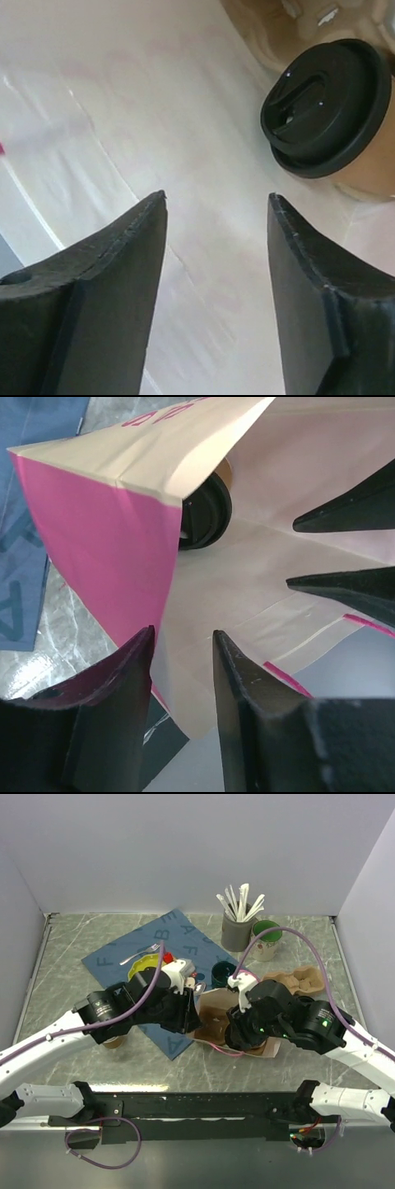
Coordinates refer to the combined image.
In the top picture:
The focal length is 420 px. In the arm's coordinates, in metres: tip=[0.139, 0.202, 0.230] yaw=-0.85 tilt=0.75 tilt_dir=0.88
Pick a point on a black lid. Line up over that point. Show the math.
Black lid: pixel (324, 107)
Where the gripper would land: (264, 138)
Offset right in the image ~ 0.042 m
Offset up in the image ~ 0.031 m
Image right, in the arm's axes = (cos(yaw), sin(yaw)) = (cos(-0.85), sin(-0.85)) = (0.660, -0.751)
Image up, in the arm's axes = (-sin(yaw), cos(yaw)) = (0.751, 0.660)
Move = offset right * image right + offset up * image up = 0.042 * (0.660, -0.751) + 0.031 * (0.751, 0.660) = (0.051, -0.011) m
Goal = tip + move = (0.139, 0.202) + (0.051, -0.011) = (0.190, 0.191) m
Length of the move = sqrt(0.051**2 + (-0.011)**2) = 0.052 m
Lined up before the move (within 0.02 m)? 0.052 >= 0.02, so no
